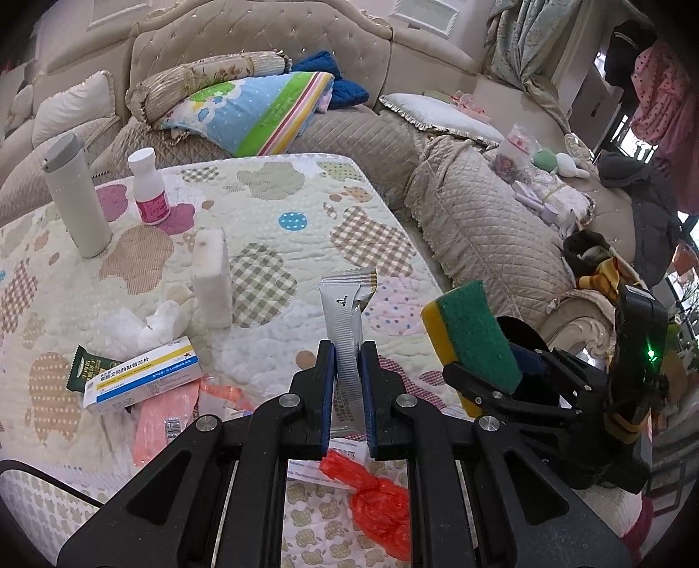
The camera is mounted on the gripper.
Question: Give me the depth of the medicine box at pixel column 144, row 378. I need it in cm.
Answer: 16.8 centimetres

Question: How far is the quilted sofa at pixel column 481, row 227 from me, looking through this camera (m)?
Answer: 0.859 metres

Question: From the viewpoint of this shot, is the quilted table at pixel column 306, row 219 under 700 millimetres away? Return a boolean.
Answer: True

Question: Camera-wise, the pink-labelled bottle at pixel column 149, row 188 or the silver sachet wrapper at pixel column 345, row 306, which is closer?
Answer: The silver sachet wrapper

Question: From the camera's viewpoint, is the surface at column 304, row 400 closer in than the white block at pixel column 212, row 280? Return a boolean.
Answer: True

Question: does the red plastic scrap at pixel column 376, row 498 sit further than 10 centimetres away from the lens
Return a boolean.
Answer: True

